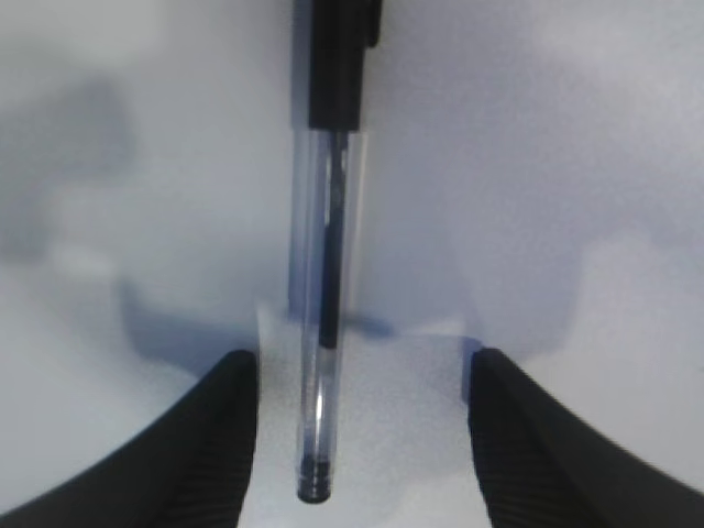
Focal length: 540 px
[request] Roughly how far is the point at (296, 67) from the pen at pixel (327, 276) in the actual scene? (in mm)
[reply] It comes to 43 mm.
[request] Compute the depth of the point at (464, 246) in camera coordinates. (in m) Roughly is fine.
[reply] It's 0.12 m away.
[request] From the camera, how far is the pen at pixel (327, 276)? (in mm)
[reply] The depth is 115 mm.
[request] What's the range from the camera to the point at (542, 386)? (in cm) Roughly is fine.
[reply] Depth: 12 cm.
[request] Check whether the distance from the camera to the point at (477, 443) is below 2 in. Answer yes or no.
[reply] No.
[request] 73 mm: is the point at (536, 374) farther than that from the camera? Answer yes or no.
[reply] Yes.
